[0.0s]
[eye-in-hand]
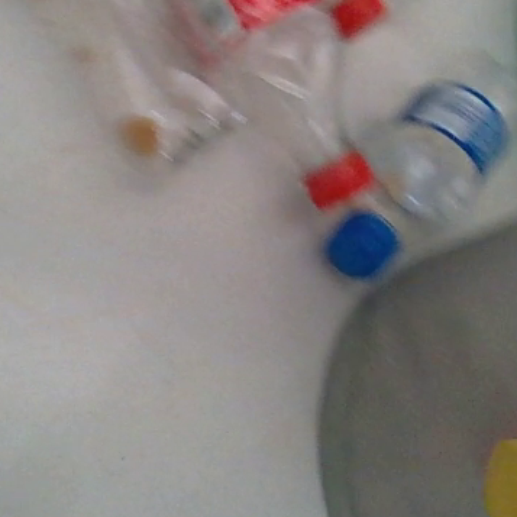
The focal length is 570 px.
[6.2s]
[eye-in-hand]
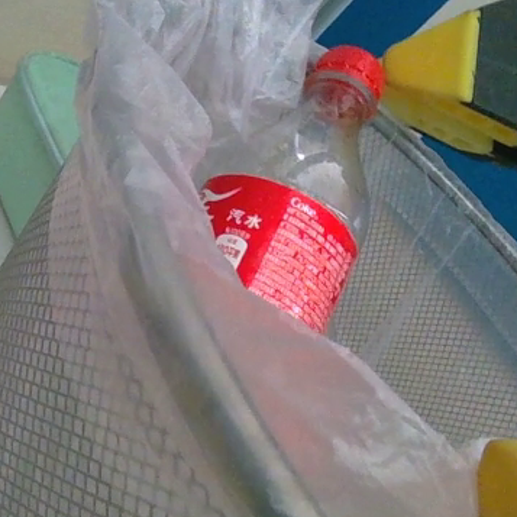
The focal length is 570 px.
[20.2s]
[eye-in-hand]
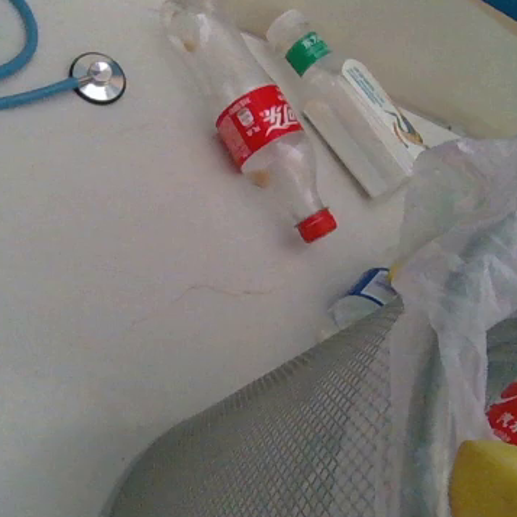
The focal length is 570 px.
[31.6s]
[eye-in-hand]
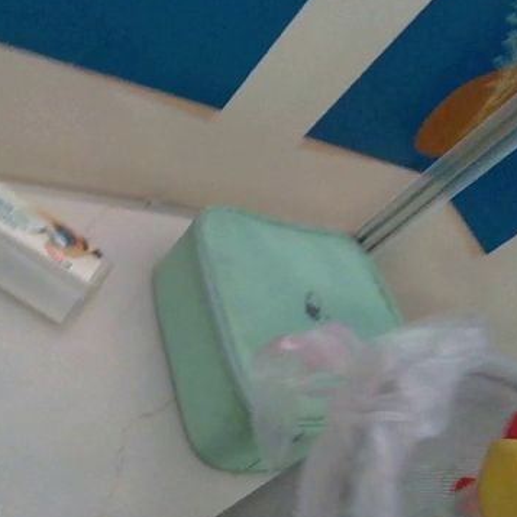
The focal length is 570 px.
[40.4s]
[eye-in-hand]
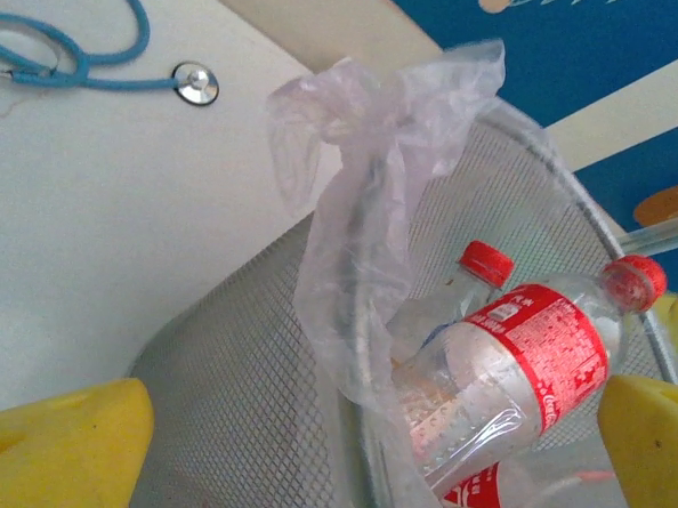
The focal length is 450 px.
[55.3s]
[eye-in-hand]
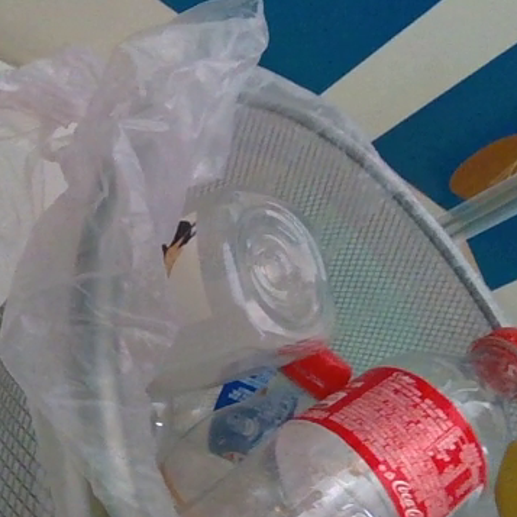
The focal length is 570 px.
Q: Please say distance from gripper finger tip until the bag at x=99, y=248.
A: The gap between the jaw tips and the bag at x=99, y=248 is about 4.5 cm.
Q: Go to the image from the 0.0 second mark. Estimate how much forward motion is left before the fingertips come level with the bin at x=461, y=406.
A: The along-axis distance from the fingertips to the bin at x=461, y=406 works out to 9.5 cm.
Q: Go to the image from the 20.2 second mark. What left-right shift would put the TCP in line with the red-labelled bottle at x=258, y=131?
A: The left/right gap between the gripper fingers and the red-labelled bottle at x=258, y=131 measures 4.2 cm right.
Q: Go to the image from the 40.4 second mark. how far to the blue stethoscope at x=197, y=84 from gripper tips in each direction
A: Getting the fingertips onto the blue stethoscope at x=197, y=84 requires moving 17.0 cm left, 1.4 cm up and 38.9 cm forward.
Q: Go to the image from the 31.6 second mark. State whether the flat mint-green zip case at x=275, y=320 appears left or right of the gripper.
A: Aligning the TCP with the flat mint-green zip case at x=275, y=320 requires a shift to the right.
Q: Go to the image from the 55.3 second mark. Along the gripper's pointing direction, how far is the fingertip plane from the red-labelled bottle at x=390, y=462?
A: Along where the gripper points, the separation between its tips and the red-labelled bottle at x=390, y=462 is 6.9 cm.
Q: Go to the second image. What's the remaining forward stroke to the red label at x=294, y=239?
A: For the fingertips to be even with the red label at x=294, y=239, the arm must advance 9.6 cm.
